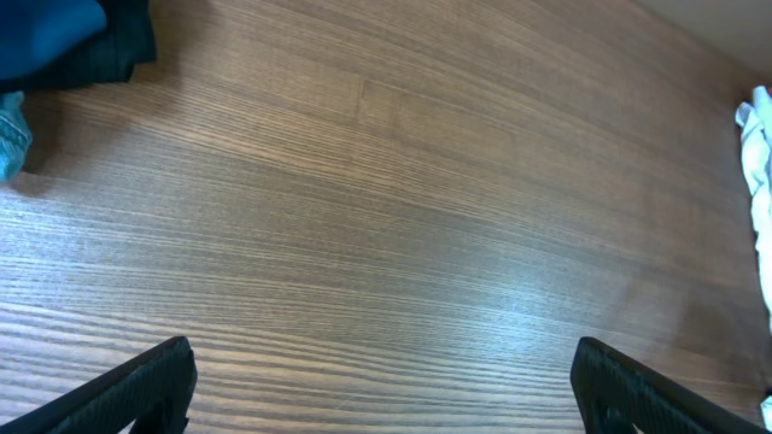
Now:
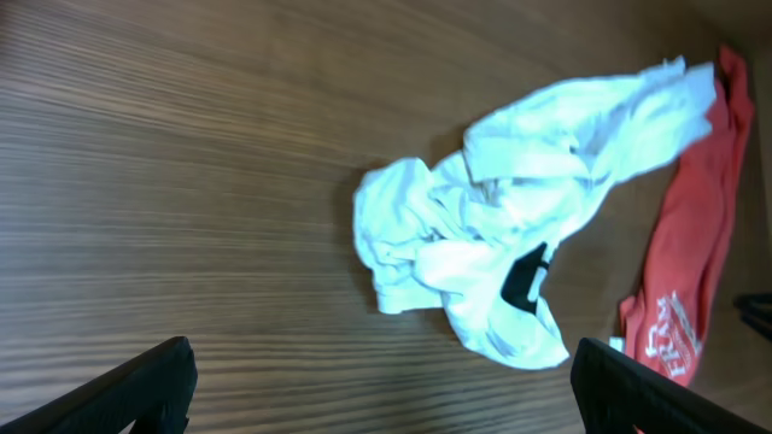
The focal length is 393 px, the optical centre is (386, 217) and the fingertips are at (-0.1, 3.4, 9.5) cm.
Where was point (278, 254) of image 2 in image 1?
[355, 275]
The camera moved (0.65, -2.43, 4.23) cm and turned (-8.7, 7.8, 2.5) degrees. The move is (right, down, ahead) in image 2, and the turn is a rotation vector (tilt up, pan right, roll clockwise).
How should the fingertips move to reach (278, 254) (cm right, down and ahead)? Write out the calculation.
Match in image 1: (355, 275)
Lens distortion: small
Without the rotation = (355, 275) rotated by (8.7, -7.8, -2.5) degrees = (302, 218)
Parallax in y = 218 − 254 = -36 px
Pixels from centre = 218 − 217 = 1 px
Depth = (focal length × move down − pixels from centre × move ahead) ÷ parallax = (393 × (-2.43) − 1 × 4.23) ÷ (-36) = (-954.99 − 4.23) ÷ (-36) = -959.22 ÷ (-36) = 26.6 cm
Right of the camera = (x − centre x) × depth ÷ focal length = (278 − 386) × 26.6 ÷ 393 = -7.3 cm
Down from the camera = (y − centre y) × depth ÷ focal length = (254 − 217) × 26.6 ÷ 393 = 2.5 cm
From the fingertips = (right, down, depth) − fingertips = (-7.3, 2.5, 26.6) − (-0.1, 3.4, 9.5) = (-7.2, -0.9, 17.1) cm
Between the fingers? no
